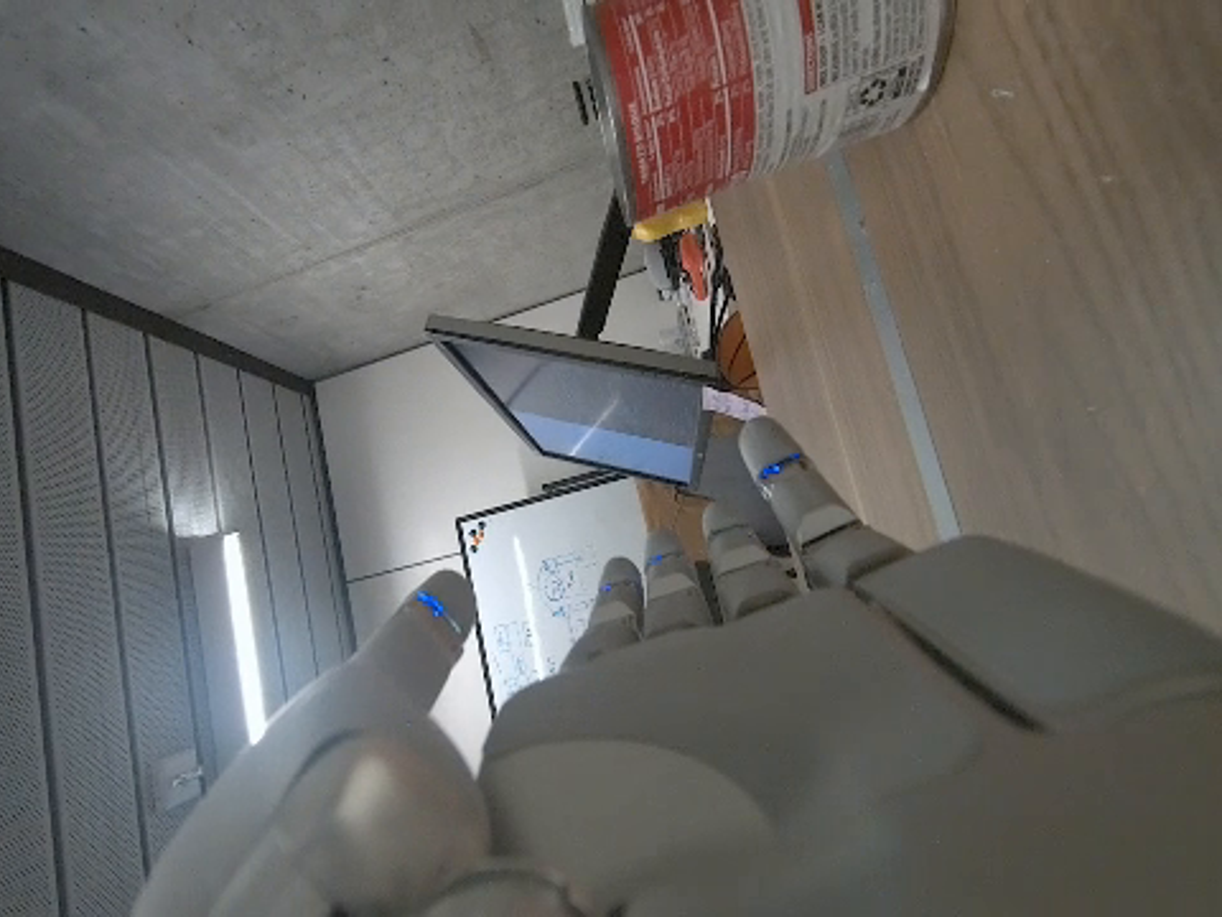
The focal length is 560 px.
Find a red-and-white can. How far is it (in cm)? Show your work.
Position in the image: (747, 85)
Opposite edges: (599, 110), (917, 110)
Span in pixels = 917 - 599 = 318 px
Real span ≈ 10.3 cm
Distance = focal length * real span / span in pixels = 560 * 10.3 / 318 = 18.1 cm
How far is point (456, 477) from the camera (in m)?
2.45
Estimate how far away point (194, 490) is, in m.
1.84
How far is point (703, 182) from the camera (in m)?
0.19
